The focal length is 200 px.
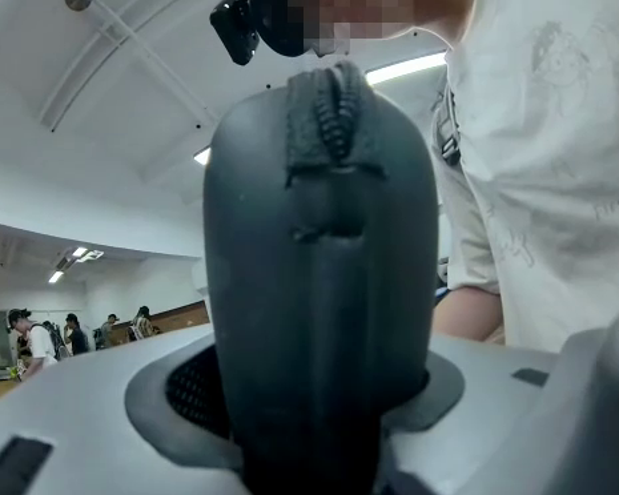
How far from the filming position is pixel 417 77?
7.292 feet

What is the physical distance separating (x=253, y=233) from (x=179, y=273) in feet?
14.874

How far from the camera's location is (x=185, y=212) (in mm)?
3235

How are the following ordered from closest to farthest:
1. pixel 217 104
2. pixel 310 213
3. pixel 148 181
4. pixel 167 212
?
1. pixel 310 213
2. pixel 217 104
3. pixel 148 181
4. pixel 167 212

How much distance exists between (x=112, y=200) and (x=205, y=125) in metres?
1.571

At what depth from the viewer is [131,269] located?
3.910 m

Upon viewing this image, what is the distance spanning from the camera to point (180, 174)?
2.764m

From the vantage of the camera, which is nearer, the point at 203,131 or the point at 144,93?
the point at 144,93

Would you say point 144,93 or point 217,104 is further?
point 217,104

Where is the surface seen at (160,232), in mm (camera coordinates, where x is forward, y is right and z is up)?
(2549, -2216, 178)

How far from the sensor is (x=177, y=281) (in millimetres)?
3671

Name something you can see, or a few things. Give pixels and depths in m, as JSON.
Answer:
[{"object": "case", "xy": [320, 282], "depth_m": 0.049}]

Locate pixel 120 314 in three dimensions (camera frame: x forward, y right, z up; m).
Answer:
(3.861, -4.749, -1.892)

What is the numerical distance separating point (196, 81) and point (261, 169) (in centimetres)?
264.0

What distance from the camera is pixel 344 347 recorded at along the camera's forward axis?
52 millimetres

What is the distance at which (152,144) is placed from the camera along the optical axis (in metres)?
2.060

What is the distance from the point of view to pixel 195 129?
2162mm

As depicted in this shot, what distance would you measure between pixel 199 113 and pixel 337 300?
2820 millimetres
